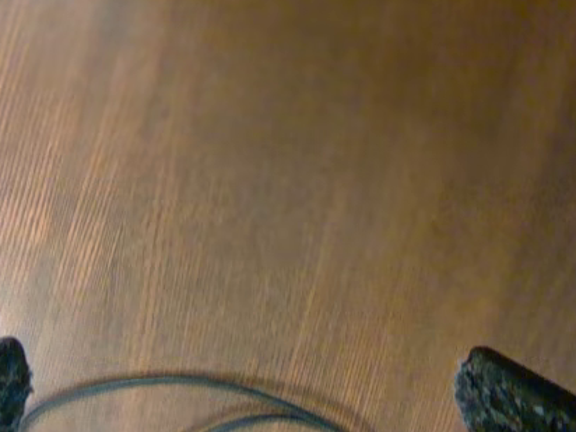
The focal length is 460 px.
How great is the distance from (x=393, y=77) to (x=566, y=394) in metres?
0.182

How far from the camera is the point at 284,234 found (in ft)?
0.761

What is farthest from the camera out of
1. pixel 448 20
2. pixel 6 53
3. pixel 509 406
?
pixel 448 20

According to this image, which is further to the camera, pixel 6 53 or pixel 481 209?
pixel 481 209

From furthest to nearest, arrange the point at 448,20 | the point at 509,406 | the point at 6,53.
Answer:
the point at 448,20, the point at 6,53, the point at 509,406

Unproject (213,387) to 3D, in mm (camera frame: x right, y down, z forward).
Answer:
(-39, 90, 236)

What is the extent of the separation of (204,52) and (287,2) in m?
0.047

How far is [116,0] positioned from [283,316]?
0.581 ft

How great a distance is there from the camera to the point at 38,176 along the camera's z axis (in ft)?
0.703

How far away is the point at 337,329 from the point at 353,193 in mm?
71

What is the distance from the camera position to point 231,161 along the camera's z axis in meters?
0.225

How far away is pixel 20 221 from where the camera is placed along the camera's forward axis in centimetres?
21.6

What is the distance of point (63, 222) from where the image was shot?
21.8 centimetres

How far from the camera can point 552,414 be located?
0.244ft

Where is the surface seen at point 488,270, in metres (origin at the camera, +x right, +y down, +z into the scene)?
(0.105, 0.029, 0.248)

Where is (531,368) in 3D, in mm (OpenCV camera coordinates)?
(131, 82, 256)

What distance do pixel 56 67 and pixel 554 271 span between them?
0.277 meters

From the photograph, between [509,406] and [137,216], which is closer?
[509,406]

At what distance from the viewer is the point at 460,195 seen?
241 mm

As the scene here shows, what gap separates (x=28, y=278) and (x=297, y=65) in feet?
0.563

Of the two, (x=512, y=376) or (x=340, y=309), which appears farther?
(x=340, y=309)

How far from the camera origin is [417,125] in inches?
9.23

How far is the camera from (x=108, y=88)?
0.703 ft
